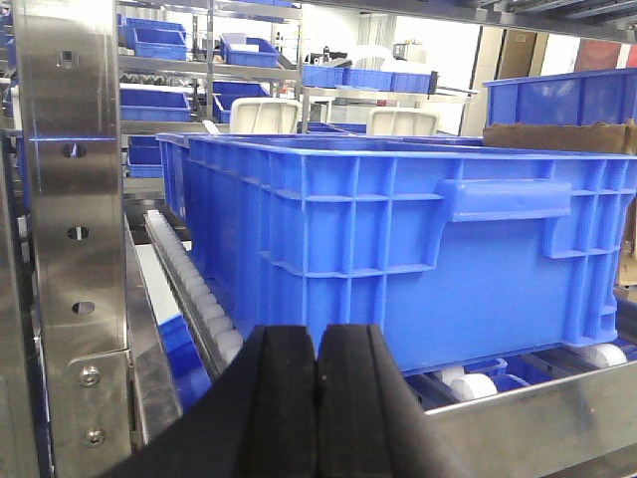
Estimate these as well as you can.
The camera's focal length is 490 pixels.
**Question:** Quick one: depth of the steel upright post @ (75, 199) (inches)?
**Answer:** It's roughly 11.7 in from the lens.

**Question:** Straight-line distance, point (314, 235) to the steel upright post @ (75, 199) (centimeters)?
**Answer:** The distance is about 14.6 cm.

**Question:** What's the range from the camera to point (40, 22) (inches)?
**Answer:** Somewhere near 9.7 in.

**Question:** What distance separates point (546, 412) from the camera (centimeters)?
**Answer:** Its depth is about 32.7 cm.

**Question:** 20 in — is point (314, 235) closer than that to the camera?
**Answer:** Yep.

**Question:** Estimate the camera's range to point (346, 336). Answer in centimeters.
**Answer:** About 10.2 cm from the camera.

